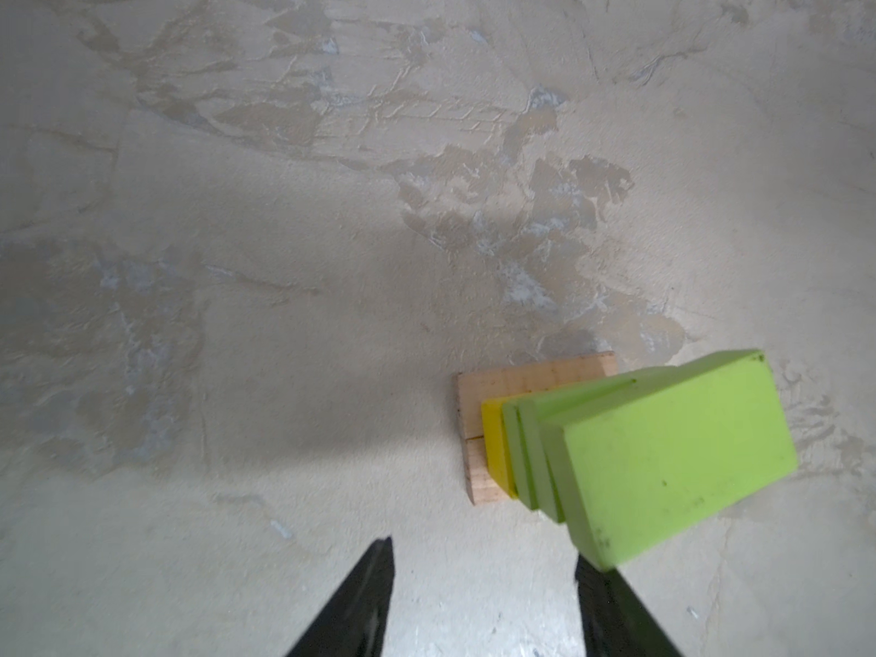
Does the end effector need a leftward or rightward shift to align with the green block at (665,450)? right
